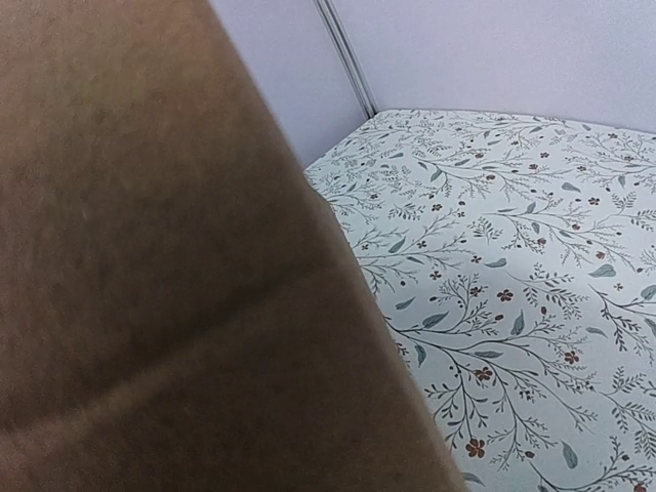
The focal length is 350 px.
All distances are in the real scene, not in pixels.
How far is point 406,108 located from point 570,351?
739 millimetres

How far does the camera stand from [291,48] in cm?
75.2

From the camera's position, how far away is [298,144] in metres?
0.839

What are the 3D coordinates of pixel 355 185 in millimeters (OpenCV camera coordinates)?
(49, -111, 657)

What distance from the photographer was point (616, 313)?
26.4 cm

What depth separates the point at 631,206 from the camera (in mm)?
337

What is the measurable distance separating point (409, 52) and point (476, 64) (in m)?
0.170

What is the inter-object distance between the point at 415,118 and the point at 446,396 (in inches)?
26.04

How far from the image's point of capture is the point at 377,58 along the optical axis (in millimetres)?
791

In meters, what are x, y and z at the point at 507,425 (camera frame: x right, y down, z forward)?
(0.156, 0.159, 0.249)

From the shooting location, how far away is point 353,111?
0.917 meters

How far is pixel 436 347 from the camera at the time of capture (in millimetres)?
342

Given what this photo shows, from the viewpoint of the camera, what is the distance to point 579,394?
23.4 cm

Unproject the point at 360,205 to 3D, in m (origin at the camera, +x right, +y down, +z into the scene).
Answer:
(0.053, -0.066, 0.598)

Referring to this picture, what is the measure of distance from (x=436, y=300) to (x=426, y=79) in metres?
0.579

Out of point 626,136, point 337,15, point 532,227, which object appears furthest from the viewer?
point 337,15

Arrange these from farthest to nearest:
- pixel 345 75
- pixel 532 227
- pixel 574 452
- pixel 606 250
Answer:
pixel 345 75 → pixel 532 227 → pixel 606 250 → pixel 574 452

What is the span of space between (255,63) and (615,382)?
838 mm

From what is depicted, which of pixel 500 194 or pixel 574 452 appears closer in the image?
pixel 574 452

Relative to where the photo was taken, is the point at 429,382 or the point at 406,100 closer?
the point at 429,382

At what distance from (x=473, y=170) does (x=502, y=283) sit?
0.805 ft

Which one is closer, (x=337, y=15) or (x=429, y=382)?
(x=429, y=382)

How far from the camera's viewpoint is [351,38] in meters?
0.800
